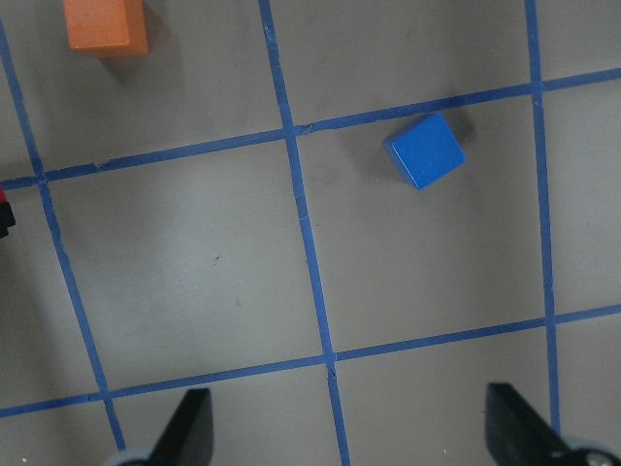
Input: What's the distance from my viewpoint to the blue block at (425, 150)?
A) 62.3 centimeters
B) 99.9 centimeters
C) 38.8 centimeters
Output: C)
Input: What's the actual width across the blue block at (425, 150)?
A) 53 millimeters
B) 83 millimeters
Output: A)
